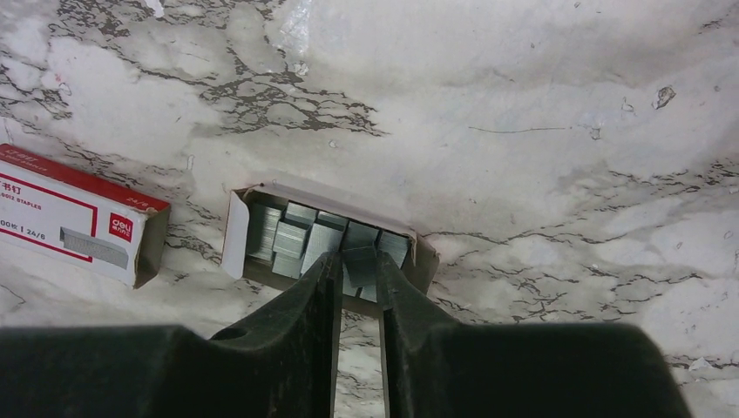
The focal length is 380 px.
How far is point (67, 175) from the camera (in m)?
0.15
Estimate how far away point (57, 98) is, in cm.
14.5
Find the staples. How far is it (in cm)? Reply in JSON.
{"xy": [304, 234], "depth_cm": 14.6}
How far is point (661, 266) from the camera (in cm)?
16.1
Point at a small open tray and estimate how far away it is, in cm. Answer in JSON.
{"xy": [236, 235], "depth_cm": 14.2}
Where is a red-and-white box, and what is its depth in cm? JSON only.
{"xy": [74, 222], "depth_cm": 14.7}
